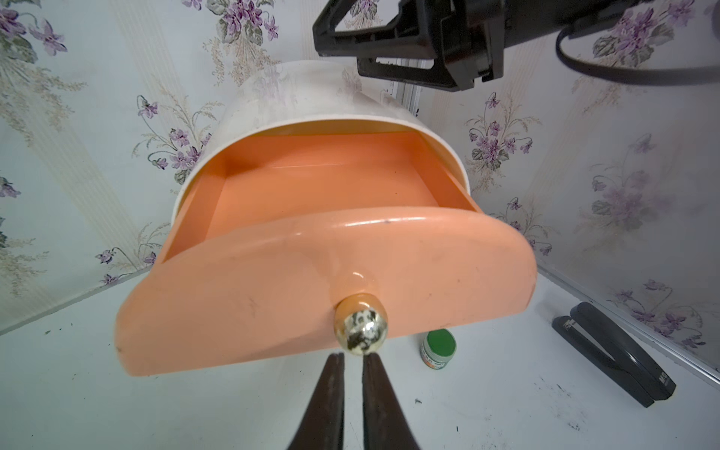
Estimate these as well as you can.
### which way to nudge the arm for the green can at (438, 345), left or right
right

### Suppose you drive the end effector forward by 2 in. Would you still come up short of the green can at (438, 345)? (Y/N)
Y

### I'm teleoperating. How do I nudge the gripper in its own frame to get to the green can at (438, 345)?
3.6 in right, then 6.0 in down, then 5.1 in forward

